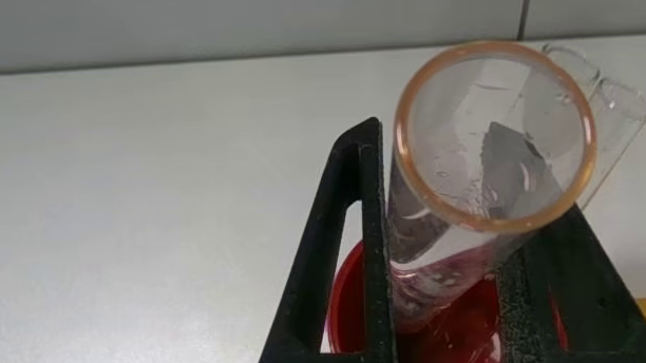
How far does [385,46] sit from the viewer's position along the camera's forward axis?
15.53 inches

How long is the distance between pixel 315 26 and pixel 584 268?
0.308m

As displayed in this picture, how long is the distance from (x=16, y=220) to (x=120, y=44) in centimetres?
11.3

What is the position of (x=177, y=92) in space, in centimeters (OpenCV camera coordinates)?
(-8.3, -5.2, 40.5)

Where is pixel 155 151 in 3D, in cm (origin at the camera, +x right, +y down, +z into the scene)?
(-9.2, -1.7, 38.9)

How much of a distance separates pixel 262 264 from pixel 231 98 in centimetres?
10.4

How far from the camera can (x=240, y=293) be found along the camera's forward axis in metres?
0.345

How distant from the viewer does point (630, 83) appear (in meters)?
0.363

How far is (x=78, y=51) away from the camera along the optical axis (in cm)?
40.9

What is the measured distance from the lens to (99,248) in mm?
369

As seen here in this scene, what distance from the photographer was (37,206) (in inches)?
15.18

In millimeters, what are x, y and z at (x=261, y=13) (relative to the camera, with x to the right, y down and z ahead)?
(-32, -91, 371)

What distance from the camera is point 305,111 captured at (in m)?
0.386

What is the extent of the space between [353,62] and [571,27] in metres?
0.126

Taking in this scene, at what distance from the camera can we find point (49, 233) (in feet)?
1.237

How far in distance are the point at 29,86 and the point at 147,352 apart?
0.188m

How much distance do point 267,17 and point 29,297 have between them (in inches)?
7.56

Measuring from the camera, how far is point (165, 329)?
34.4cm
